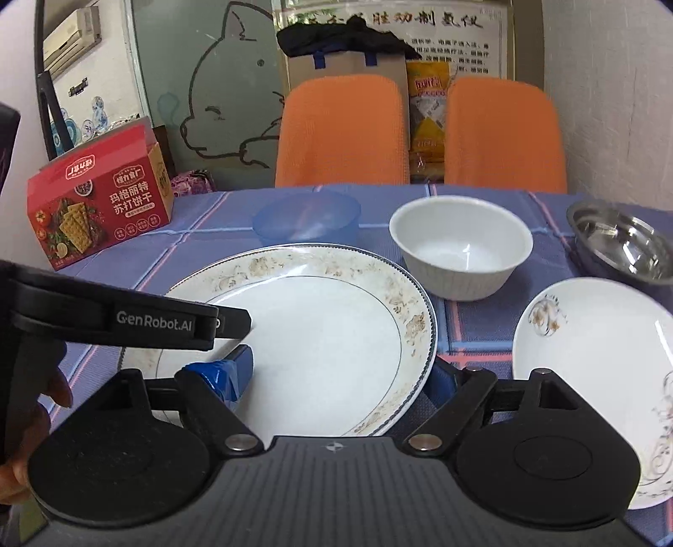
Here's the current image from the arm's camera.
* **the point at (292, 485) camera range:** 1.7 inches
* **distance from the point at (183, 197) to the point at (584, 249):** 21.8 inches
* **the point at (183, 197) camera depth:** 18.7 inches
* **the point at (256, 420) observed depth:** 5.0 inches
